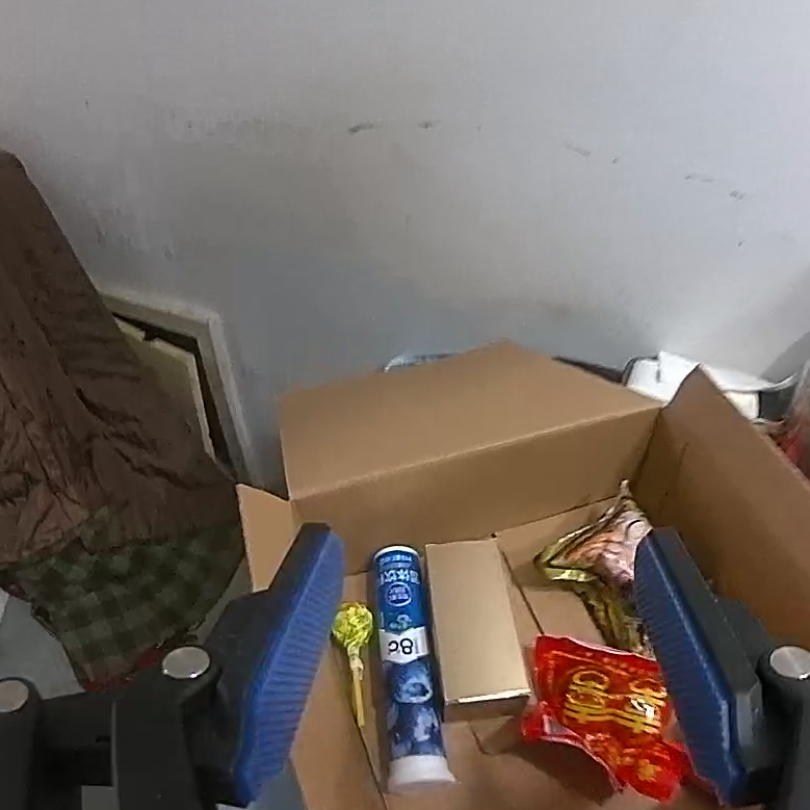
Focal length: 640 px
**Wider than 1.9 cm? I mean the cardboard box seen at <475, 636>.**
Yes

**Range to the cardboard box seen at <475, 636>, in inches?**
12.4 in or so.

